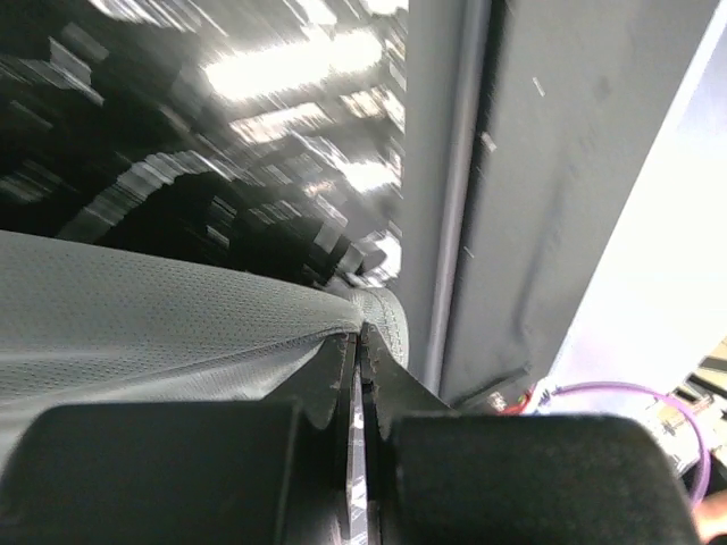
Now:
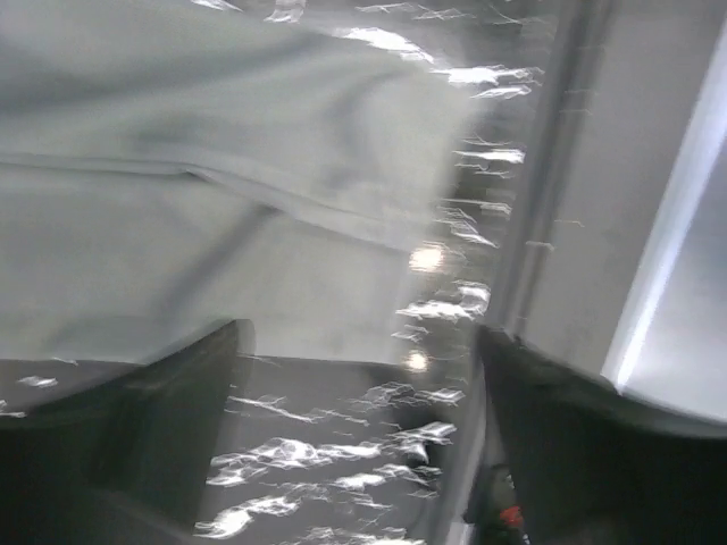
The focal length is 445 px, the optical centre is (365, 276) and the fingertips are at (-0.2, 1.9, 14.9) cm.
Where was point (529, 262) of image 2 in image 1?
[459, 177]
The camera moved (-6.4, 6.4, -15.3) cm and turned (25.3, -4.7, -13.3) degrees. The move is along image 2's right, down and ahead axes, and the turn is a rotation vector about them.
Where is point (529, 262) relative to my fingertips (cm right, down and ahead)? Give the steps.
Same point in image 1: (459, 177)
Lens distortion: small
With the camera's turn undone = (459, 177) rotated by (-25.3, 4.7, 13.3) degrees = (497, 405)
Parallax in y = 405 - 262 = 143 px
Pixels from centre = 405 - 276 = 129 px
Depth = (focal length · move down - pixels from centre · move ahead) / parallax = (445 · 6.4 - 129 · (-15.3)) / 143 = (2848 - (-1973.7)) / 143 = 4821.7 / 143 = 33.7 cm
Right of the camera ≈ 12.6 cm
Down from the camera ≈ -1.1 cm
From the fingertips = (right, down, depth) - fingertips = (12.6, -1.1, 33.7) - (-0.2, 1.9, 14.9) = (12.8, -3.0, 18.8) cm
Between the fingers? no
